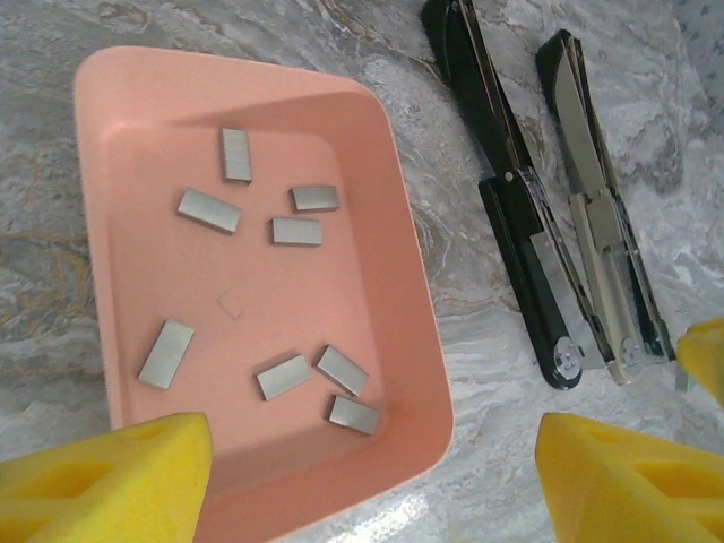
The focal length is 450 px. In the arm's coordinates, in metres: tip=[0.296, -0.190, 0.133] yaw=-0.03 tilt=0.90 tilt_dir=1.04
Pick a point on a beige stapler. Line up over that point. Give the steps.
Beige stapler: pixel (600, 215)
Spot straight below the gripper: (235, 426)
Offset right in the picture ≈ 0.262 m
Offset up in the picture ≈ 0.152 m
Picture right, in the arm's axes = (cos(yaw), sin(yaw)) = (cos(-0.03), sin(-0.03)) = (1.000, -0.030)
Picture up, in the arm's axes = (-sin(yaw), cos(yaw)) = (0.030, 1.000)
Move = offset right × picture right + offset up × picture up = 0.262 × (1.000, -0.030) + 0.152 × (0.030, 1.000) = (0.267, 0.144) m
Target = tip + move = (0.296, -0.190) + (0.267, 0.144) = (0.563, -0.046) m
Distance to move = √(0.267² + 0.144²) = 0.303 m
Lined up already (within 0.02 m)? 0.303 ≥ 0.02, so no
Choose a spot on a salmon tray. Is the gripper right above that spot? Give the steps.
Salmon tray: pixel (421, 296)
Spot straight below the gripper: (235, 426)
Offset right in the picture ≈ 0.070 m
Offset up in the picture ≈ 0.057 m
Picture right, in the arm's axes = (cos(yaw), sin(yaw)) = (cos(-0.03), sin(-0.03)) = (1.000, -0.030)
Picture up, in the arm's axes = (-sin(yaw), cos(yaw)) = (0.030, 1.000)
Move = offset right × picture right + offset up × picture up = 0.070 × (1.000, -0.030) + 0.057 × (0.030, 1.000) = (0.072, 0.055) m
Target = tip + move = (0.296, -0.190) + (0.072, 0.055) = (0.368, -0.135) m
Distance to move = √(0.072² + 0.055²) = 0.091 m
Lined up (within 0.02 m)? 0.091 ≥ 0.02, so no
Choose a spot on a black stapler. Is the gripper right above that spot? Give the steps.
Black stapler: pixel (509, 204)
Spot straight below the gripper: (235, 426)
Offset right in the picture ≈ 0.162 m
Offset up in the picture ≈ 0.137 m
Picture right, in the arm's axes = (cos(yaw), sin(yaw)) = (cos(-0.03), sin(-0.03)) = (1.000, -0.030)
Picture up, in the arm's axes = (-sin(yaw), cos(yaw)) = (0.030, 1.000)
Move = offset right × picture right + offset up × picture up = 0.162 × (1.000, -0.030) + 0.137 × (0.030, 1.000) = (0.166, 0.132) m
Target = tip + move = (0.296, -0.190) + (0.166, 0.132) = (0.462, -0.058) m
Distance to move = √(0.166² + 0.132²) = 0.212 m
Lined up (within 0.02 m)? 0.212 ≥ 0.02, so no
